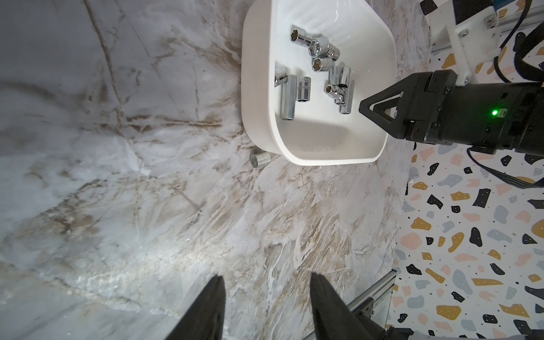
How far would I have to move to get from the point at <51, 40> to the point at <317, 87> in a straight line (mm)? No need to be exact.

About 259mm apart.

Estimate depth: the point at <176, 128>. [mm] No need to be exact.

It's roughly 168mm from the lens.

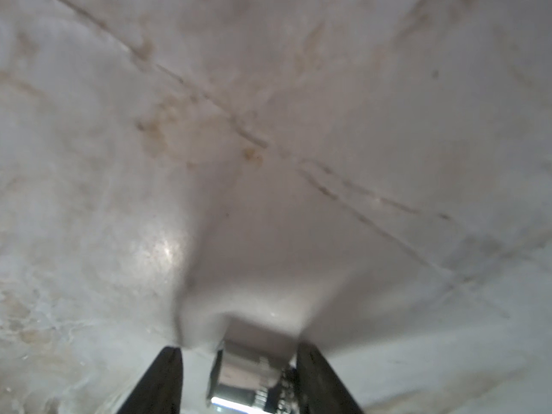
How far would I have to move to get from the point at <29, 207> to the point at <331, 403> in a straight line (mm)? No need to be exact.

About 91mm apart.

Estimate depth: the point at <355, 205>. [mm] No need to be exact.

It's roughly 73mm from the lens.

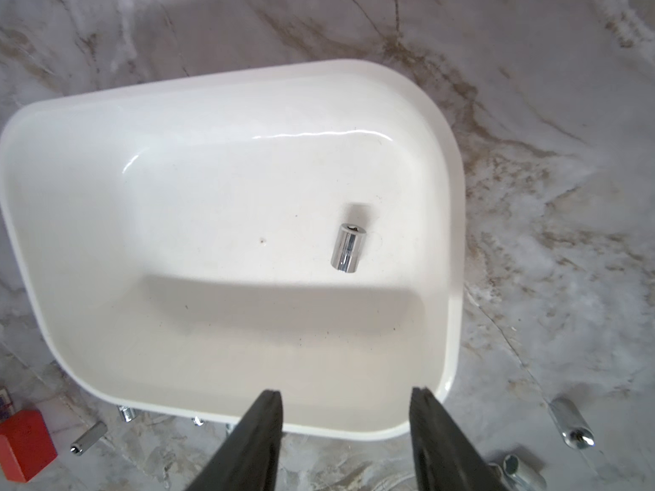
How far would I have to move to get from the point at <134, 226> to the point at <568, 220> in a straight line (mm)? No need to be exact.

About 298mm apart.

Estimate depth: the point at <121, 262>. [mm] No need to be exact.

It's roughly 231mm from the lens.

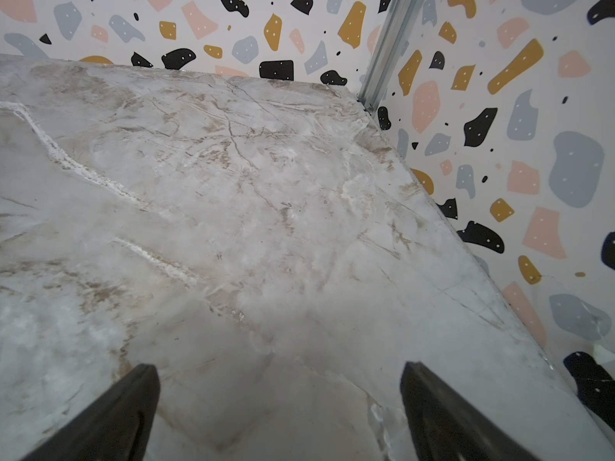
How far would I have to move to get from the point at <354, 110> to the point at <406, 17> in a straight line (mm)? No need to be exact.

About 144mm apart.

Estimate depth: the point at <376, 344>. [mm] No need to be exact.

It's roughly 180mm from the lens.

